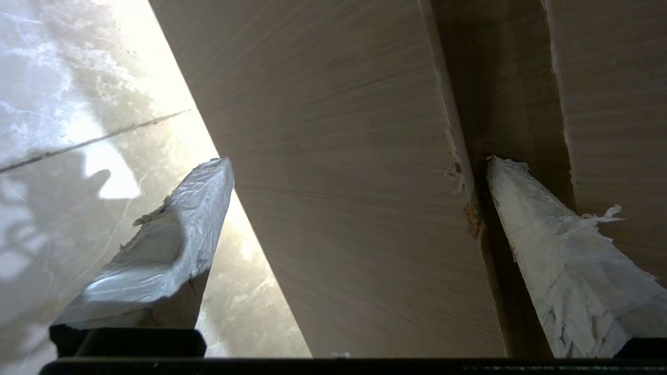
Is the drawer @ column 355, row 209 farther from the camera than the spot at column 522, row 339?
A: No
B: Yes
B
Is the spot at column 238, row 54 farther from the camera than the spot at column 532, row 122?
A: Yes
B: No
A
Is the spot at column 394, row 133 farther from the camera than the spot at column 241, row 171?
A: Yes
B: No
B
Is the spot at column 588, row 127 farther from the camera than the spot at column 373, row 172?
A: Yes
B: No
B
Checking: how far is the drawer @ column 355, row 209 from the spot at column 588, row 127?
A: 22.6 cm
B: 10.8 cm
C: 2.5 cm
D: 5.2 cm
B
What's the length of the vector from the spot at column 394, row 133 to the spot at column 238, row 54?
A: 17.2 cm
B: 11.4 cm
B
